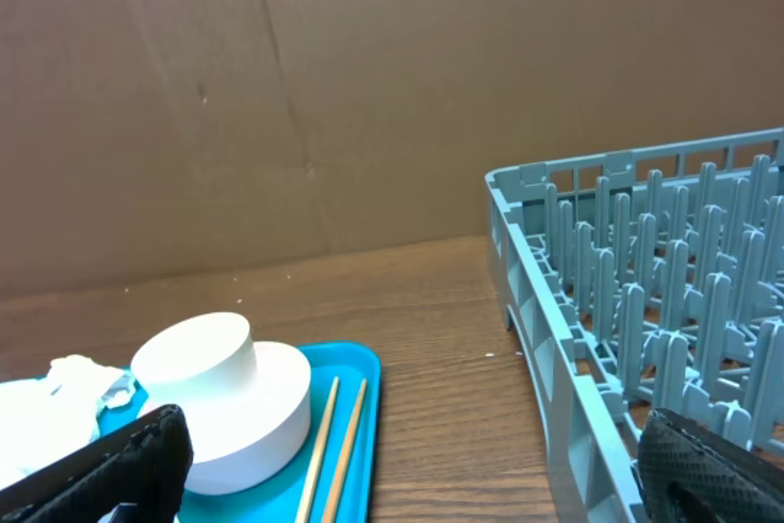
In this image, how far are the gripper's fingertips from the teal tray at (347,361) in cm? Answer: 32.6
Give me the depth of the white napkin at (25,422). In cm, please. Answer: 38.0
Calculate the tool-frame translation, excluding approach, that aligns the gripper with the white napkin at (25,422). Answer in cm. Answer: left 31.7 / down 20.7
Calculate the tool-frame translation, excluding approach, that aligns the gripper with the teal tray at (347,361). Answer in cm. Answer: left 5.8 / down 18.0
